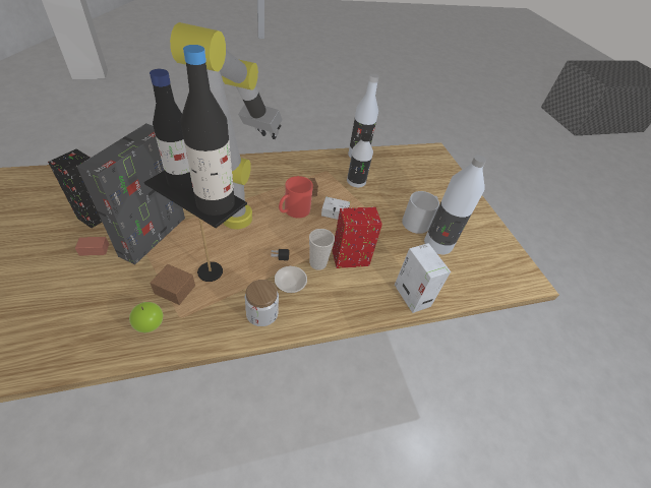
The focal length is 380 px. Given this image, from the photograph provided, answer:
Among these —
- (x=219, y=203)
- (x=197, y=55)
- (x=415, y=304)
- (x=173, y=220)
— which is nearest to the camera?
(x=197, y=55)

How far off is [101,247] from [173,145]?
0.43m

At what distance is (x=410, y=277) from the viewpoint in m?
0.95

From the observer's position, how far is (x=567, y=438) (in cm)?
148.7

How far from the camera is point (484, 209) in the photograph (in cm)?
129.1

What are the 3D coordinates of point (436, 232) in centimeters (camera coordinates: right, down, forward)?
(31.8, -3.3, 108.4)

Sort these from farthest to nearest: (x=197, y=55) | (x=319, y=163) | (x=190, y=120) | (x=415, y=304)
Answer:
(x=319, y=163) > (x=415, y=304) > (x=190, y=120) > (x=197, y=55)

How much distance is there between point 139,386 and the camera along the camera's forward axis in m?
1.44

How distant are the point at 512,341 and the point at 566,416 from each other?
34.9 cm

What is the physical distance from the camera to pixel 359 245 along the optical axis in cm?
99.2

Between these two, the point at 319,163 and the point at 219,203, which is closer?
the point at 219,203

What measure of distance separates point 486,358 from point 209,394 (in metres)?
1.18

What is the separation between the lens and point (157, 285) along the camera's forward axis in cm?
89.6

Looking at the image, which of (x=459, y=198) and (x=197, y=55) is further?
(x=459, y=198)

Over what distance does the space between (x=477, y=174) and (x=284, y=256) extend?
53.7 centimetres

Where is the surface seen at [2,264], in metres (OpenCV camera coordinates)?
(-0.801, 0.052, 0.943)

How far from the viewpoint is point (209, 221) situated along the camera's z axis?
2.431 ft

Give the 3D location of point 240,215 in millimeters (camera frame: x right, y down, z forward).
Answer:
(-244, -83, 1092)

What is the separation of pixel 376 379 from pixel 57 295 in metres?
1.16

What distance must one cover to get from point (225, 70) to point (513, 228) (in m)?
2.02

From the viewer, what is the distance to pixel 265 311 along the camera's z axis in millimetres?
856

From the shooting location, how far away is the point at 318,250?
3.177 ft

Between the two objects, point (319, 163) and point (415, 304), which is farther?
point (319, 163)
